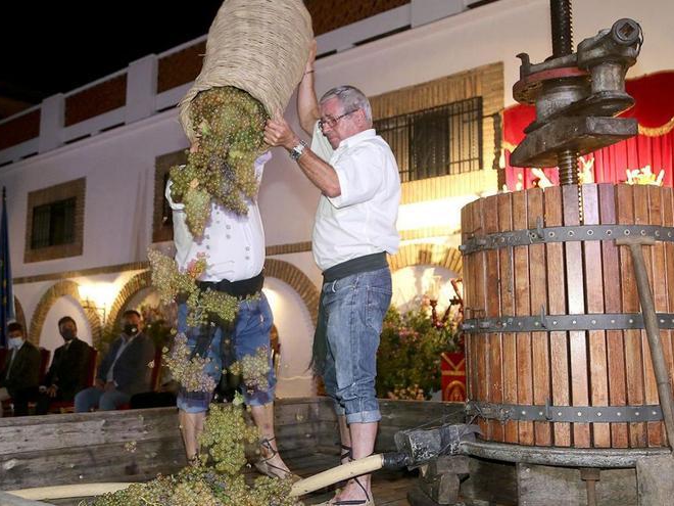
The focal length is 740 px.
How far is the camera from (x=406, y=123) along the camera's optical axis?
29.9ft

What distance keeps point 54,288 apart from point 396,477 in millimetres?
11713

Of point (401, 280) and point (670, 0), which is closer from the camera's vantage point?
point (670, 0)

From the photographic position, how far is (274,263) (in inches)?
408

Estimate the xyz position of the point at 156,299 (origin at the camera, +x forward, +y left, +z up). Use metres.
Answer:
(11.88, 2.88, -0.73)

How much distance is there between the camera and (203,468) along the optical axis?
2.52m

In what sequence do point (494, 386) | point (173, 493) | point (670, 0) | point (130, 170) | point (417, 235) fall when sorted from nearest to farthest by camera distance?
point (173, 493), point (494, 386), point (670, 0), point (417, 235), point (130, 170)

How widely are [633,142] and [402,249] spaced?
290 cm

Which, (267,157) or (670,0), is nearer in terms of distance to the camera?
(267,157)

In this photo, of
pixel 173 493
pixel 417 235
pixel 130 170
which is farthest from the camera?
pixel 130 170

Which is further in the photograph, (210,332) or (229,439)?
(210,332)

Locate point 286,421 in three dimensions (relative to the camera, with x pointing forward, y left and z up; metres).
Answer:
(4.45, 0.30, -1.01)

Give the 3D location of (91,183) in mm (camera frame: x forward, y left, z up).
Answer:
(13564, 4483, 1268)

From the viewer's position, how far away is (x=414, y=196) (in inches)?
350

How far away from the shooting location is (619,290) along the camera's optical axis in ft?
8.68

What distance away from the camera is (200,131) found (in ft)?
9.05

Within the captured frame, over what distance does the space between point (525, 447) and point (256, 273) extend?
56.6 inches

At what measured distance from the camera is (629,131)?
287cm

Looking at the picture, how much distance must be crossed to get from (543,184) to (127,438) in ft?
16.2

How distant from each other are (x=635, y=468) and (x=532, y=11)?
6580mm

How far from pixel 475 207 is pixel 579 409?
0.88 meters

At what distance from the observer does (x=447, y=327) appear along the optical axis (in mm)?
7826

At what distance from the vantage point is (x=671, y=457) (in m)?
2.43
